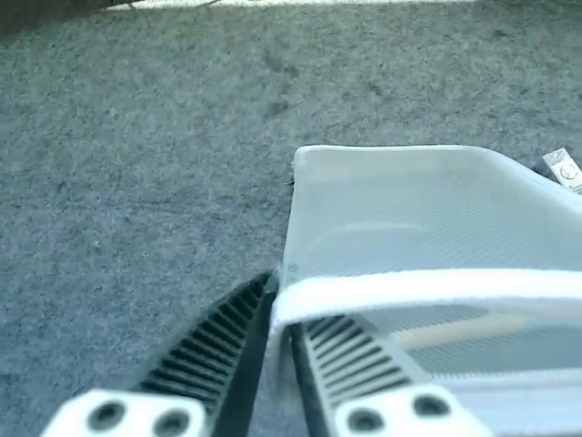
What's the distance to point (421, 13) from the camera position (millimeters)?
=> 317mm
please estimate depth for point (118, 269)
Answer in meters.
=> 0.29m
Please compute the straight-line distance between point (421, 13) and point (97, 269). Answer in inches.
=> 12in
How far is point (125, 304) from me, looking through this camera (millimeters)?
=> 281mm
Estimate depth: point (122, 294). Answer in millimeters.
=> 283mm
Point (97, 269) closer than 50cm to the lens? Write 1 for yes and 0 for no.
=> 1
